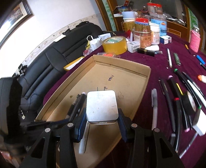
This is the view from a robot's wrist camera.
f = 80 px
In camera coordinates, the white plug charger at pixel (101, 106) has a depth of 11.3 cm.
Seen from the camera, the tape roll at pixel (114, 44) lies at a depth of 26.9 cm.
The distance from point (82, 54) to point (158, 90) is 112.2 cm.
